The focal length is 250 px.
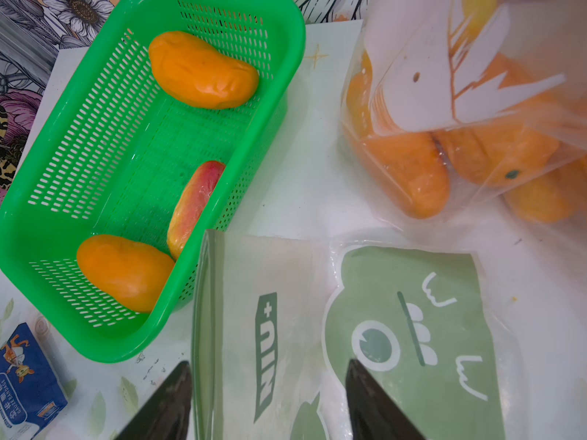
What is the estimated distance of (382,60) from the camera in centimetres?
16.0

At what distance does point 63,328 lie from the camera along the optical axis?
7.98 inches

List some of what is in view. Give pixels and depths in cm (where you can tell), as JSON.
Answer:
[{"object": "red-and-yellow mango", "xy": [195, 207]}, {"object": "green basket", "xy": [82, 125], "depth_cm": 28.9}, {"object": "blue box", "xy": [25, 380], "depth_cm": 26.8}, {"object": "zip-top bag", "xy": [414, 304], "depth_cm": 24.3}]

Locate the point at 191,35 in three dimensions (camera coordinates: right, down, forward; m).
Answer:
(-0.131, -0.218, 0.310)

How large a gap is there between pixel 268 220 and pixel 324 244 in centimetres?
7.2

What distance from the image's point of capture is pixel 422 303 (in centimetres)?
24.2

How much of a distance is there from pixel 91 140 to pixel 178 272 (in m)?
0.233

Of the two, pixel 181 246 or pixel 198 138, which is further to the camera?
pixel 198 138

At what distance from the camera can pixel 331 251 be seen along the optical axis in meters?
0.275

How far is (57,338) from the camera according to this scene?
0.997 ft

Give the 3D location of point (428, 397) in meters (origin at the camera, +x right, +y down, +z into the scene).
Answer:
(0.117, 0.146, 0.224)

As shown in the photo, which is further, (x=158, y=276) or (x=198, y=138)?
(x=198, y=138)

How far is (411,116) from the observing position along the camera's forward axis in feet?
0.508

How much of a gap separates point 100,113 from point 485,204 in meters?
0.456

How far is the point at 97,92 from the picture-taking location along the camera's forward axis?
293 millimetres

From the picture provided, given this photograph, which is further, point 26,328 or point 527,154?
point 26,328

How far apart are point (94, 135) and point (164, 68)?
126mm

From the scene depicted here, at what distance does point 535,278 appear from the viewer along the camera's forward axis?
24.4cm
